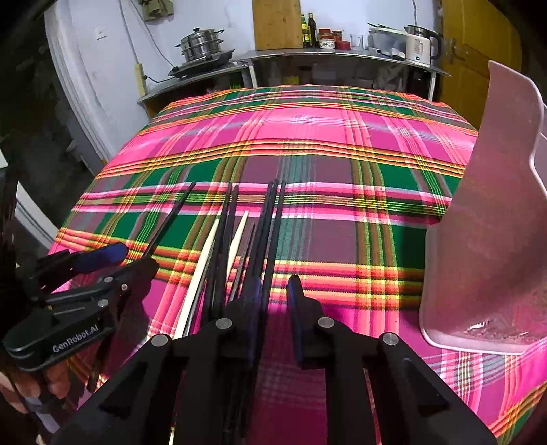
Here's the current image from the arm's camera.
Input: Depth estimate for the spot at x=315, y=79, please.
Output: 1.082 meters
Input: From the camera's point of view, which is nearer: the spot at x=282, y=81 or the spot at x=361, y=96?
Output: The spot at x=361, y=96
Input: How much larger is the depth of the spot at x=210, y=195 than that of the spot at x=204, y=307?
Output: 0.065 meters
